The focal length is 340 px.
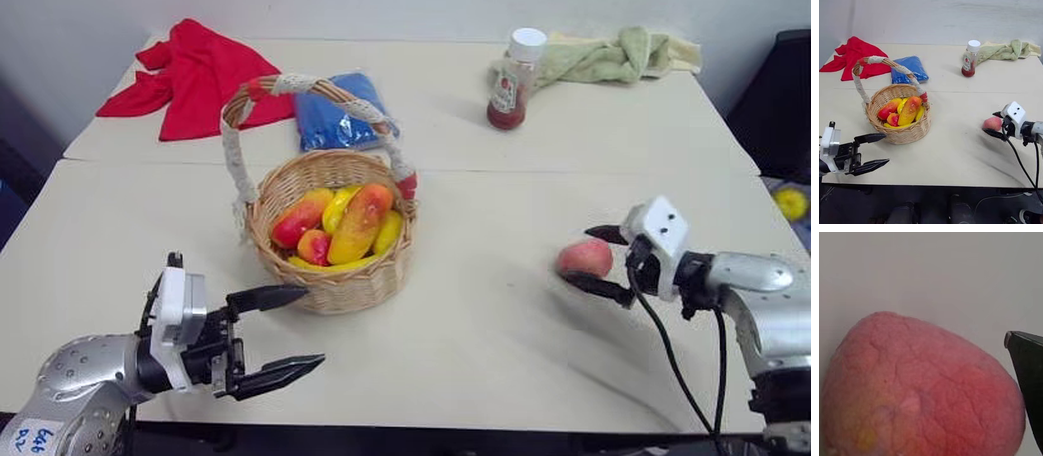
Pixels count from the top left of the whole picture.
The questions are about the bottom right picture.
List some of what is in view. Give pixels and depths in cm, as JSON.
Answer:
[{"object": "peach", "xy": [922, 415], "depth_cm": 7.7}]

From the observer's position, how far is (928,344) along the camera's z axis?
9.0cm

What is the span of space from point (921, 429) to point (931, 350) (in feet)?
0.07

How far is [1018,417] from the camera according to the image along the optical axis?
0.09 metres

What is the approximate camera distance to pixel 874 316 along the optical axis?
0.318 ft

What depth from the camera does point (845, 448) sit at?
7.8 cm

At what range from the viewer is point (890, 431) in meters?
0.07

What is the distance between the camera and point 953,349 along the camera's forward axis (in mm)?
91

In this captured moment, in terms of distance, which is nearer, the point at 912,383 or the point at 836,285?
the point at 912,383

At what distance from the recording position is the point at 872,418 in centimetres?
7.5

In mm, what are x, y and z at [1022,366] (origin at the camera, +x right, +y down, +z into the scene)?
(24, 6, 98)

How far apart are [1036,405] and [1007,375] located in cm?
1.1

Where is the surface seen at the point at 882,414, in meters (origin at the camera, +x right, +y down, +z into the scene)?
(-0.011, 0.015, 0.075)

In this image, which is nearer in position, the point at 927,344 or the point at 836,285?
the point at 927,344

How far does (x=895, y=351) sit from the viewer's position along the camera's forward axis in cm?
8.6

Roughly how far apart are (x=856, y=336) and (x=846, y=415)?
2.2 centimetres
